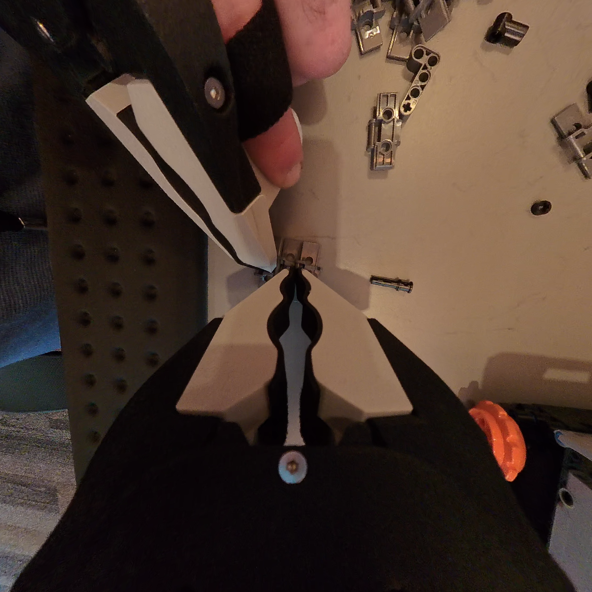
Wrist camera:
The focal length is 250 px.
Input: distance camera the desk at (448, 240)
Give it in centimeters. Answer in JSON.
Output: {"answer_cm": 14.8}
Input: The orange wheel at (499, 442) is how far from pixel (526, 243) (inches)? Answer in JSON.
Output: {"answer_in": 4.4}
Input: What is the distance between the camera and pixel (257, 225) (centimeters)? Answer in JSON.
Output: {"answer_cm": 10.4}
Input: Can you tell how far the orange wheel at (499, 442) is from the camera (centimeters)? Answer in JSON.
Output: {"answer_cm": 13.0}
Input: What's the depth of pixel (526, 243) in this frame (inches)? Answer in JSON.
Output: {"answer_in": 5.7}
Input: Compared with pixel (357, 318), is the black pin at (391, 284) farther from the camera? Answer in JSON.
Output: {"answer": true}
